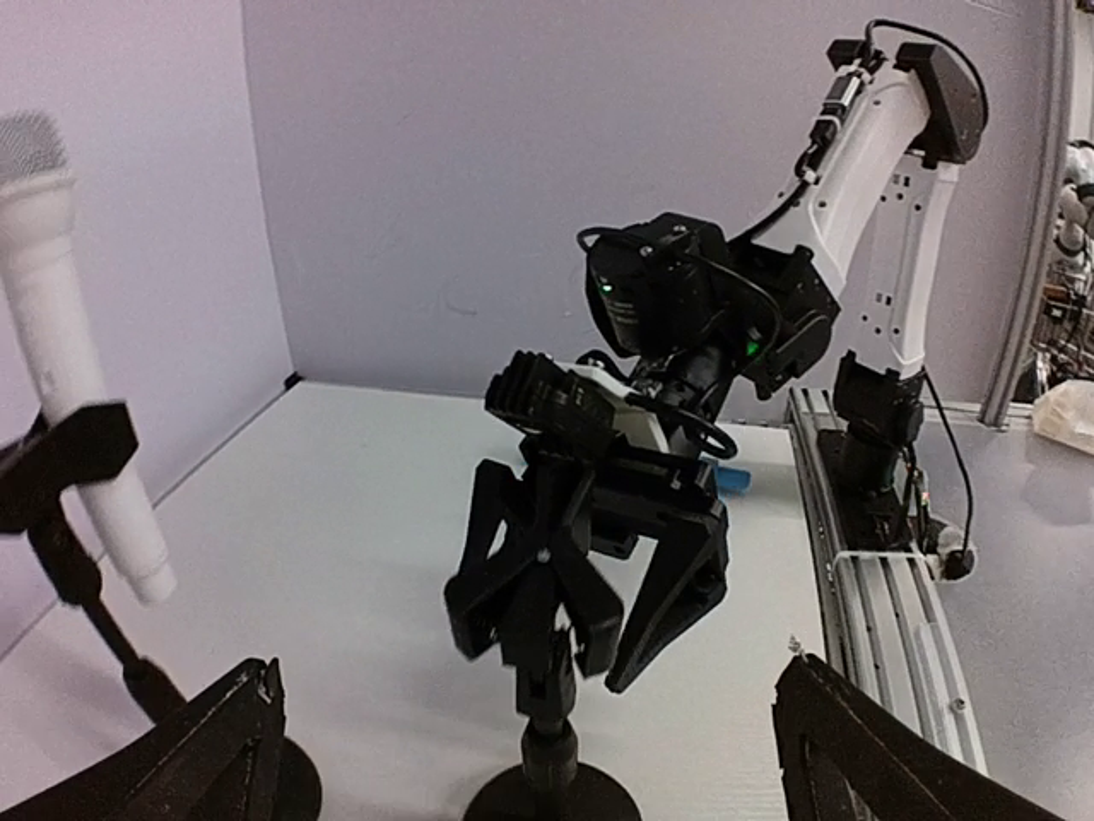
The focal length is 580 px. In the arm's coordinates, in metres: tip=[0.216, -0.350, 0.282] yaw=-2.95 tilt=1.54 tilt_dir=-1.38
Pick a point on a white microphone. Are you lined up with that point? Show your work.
White microphone: at (62, 320)
Spot straight below the gripper: below the image
Offset right in the image ≈ -0.187 m
Offset up in the image ≈ 0.116 m
Image right, in the arm's axes = (cos(yaw), sin(yaw)) = (cos(-2.95), sin(-2.95)) = (-0.982, -0.190)
Image up, in the arm's axes = (-sin(yaw), cos(yaw)) = (0.190, -0.982)
Move = offset right · image right + offset up · image up = -0.187 · (-0.982, -0.190) + 0.116 · (0.190, -0.982) = (0.206, -0.078) m
Goal = tip + move = (0.216, -0.350) + (0.206, -0.078) = (0.422, -0.428) m
Length of the move = √(0.206² + (-0.078)²) = 0.220 m
Lined up (within 0.02 m)? 0.220 ≥ 0.02, so no
